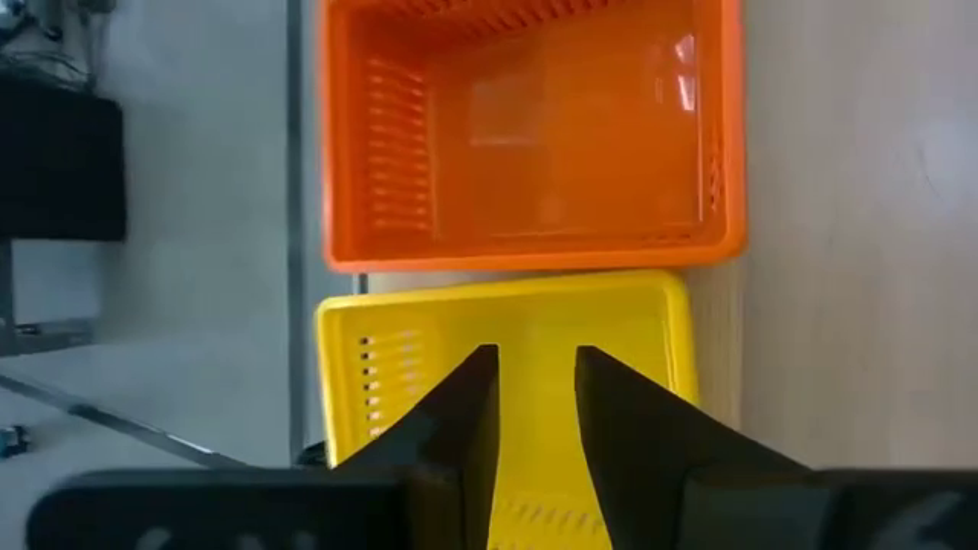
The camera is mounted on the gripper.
**Question:** For reaching the orange basket at (535, 116), does the yellow basket at (399, 336) go up or down in the picture?
(A) up (B) down
**Answer:** A

**Question:** Looking at the picture, is the yellow basket at (399, 336) to the right or to the left of the fingertips?
(A) right (B) left
**Answer:** B

**Question:** Is 30 cm of forward travel too little to carry the fingertips to the point where they line up with the yellow basket at (399, 336)?
(A) No (B) Yes
**Answer:** A

